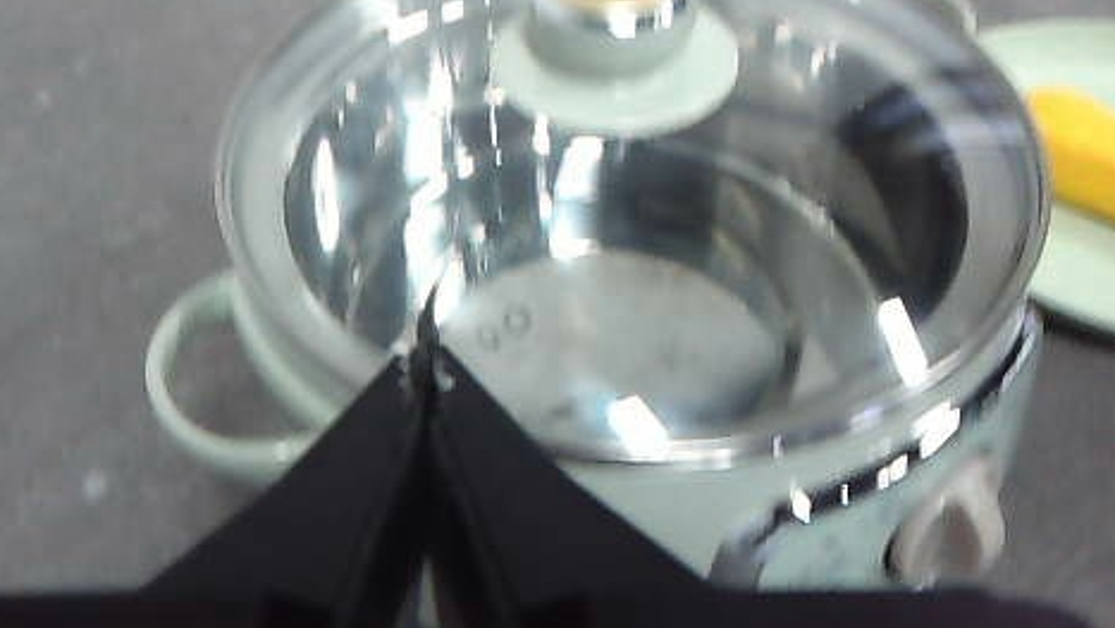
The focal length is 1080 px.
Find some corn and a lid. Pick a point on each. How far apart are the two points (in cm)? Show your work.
Corn: pixel (1109, 161), depth ≈ 45.2 cm
Lid: pixel (662, 259), depth ≈ 42.7 cm
Offset in the image plane ≈ 19.4 cm
Depth offset = 45.2 − 42.7 = 2.5 cm
Straight-line distance = √(offset in the image plane² + depth offset²) = √(19.4² + 2.5²) = 19.6 cm
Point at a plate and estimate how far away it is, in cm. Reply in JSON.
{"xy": [1104, 275], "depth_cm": 44.1}
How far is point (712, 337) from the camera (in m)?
0.405
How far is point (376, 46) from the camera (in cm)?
39.8
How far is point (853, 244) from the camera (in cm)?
38.0
